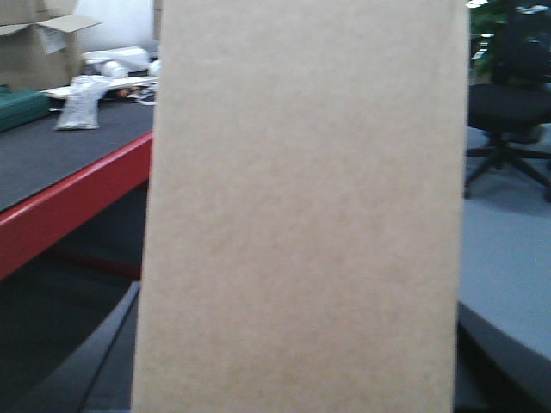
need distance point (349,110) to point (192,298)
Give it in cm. 4.2
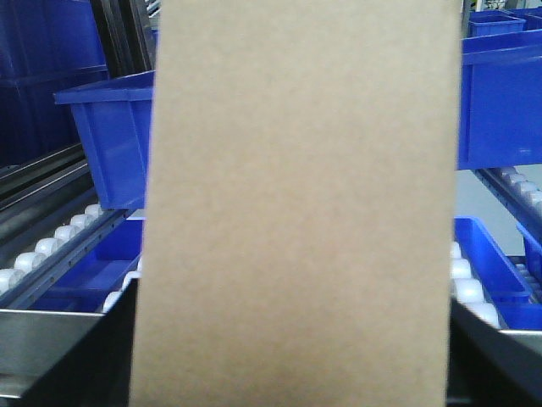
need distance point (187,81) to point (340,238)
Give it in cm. 4.1
